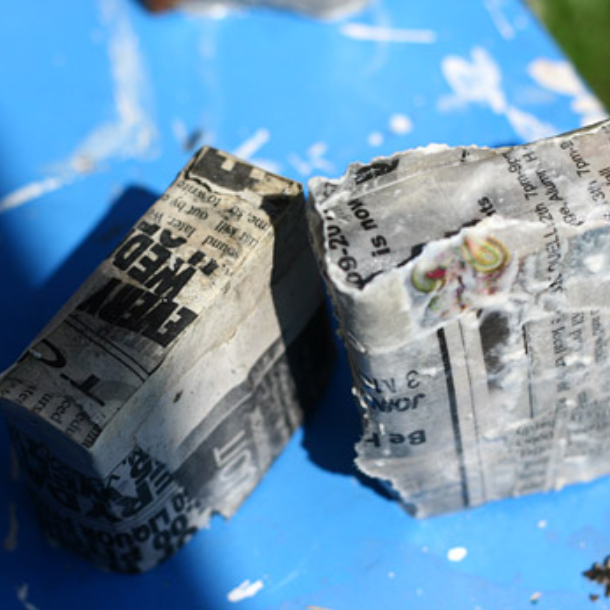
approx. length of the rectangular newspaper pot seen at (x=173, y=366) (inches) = 4
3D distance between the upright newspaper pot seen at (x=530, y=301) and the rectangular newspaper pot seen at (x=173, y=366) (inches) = 3
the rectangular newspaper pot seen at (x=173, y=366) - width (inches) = 2
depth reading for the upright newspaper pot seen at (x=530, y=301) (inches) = 13
